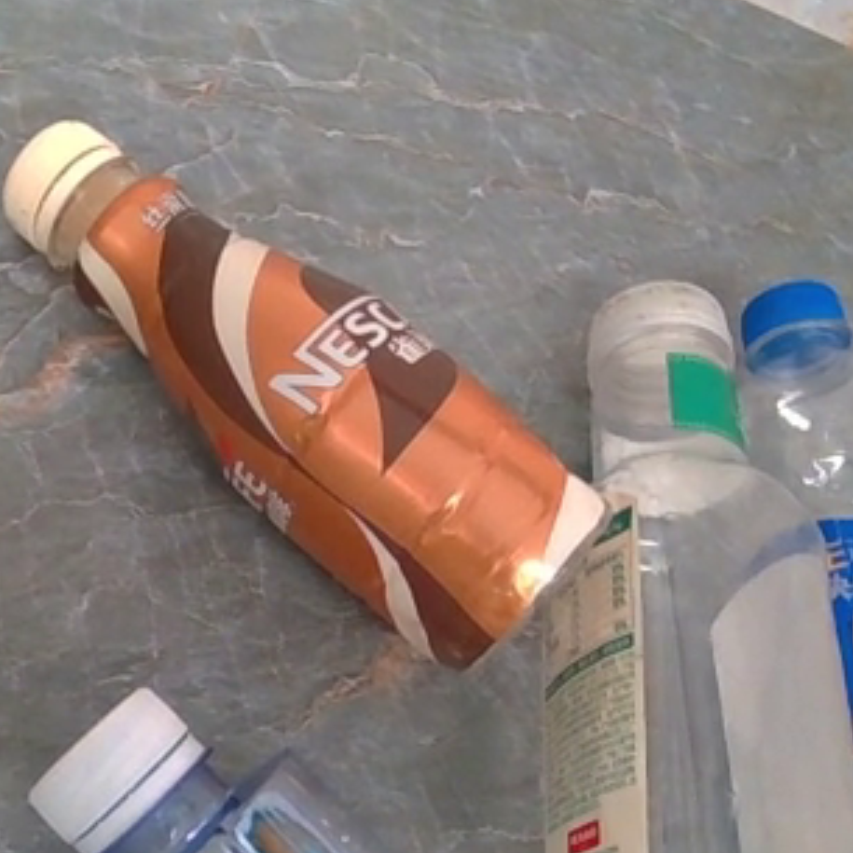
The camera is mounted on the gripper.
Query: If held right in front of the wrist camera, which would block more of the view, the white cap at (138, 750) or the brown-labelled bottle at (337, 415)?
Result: The brown-labelled bottle.
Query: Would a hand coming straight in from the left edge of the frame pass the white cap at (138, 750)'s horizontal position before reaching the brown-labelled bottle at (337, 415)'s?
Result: Yes.
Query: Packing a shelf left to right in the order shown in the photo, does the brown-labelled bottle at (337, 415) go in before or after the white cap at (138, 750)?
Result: After.
